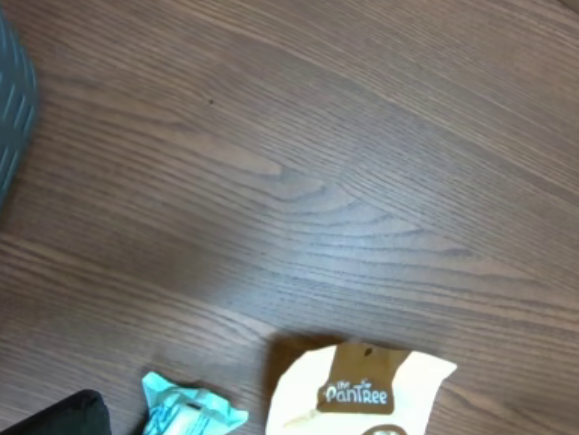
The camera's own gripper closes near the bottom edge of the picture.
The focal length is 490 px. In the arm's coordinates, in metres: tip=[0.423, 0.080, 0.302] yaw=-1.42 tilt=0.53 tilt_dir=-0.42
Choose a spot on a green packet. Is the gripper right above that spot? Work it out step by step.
Green packet: pixel (195, 417)
Spot straight below the gripper: (239, 280)
Gap right in the image ≈ -0.033 m
Gap up in the image ≈ -0.092 m
Image right, in the arm's axes = (cos(yaw), sin(yaw)) = (cos(-1.42), sin(-1.42)) = (0.150, -0.989)
Image up, in the arm's axes = (-sin(yaw), cos(yaw)) = (0.989, 0.150)
Move = gap right · image right + gap up · image up = -0.033 · (0.150, -0.989) + (-0.092) · (0.989, 0.150) = (-0.096, 0.019) m
New position = tip + move = (0.423, 0.080) + (-0.096, 0.019) = (0.327, 0.099) m
Distance to move = √((-0.096)² + 0.019²) = 0.098 m
Lined up (within 0.02 m)? 0.098 ≥ 0.02, so no
